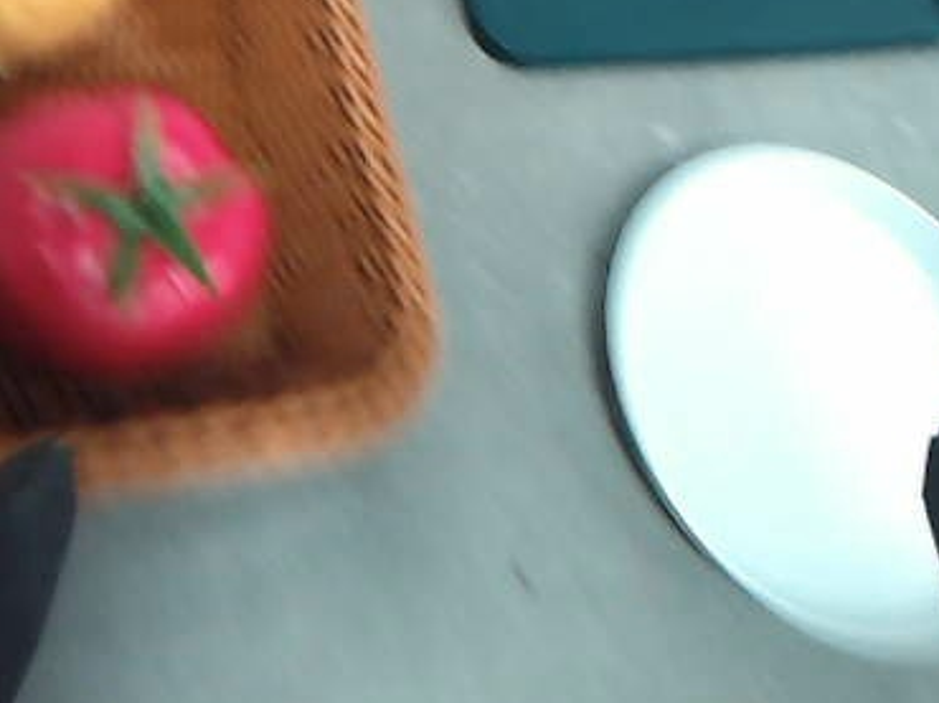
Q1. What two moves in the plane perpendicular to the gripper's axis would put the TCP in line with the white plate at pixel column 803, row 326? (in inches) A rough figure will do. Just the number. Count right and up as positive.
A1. [5, -5]

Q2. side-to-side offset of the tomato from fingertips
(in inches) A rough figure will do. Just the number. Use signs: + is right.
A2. -4

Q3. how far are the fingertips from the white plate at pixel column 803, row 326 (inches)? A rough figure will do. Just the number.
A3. 14

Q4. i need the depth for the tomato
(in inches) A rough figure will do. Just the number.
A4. 12

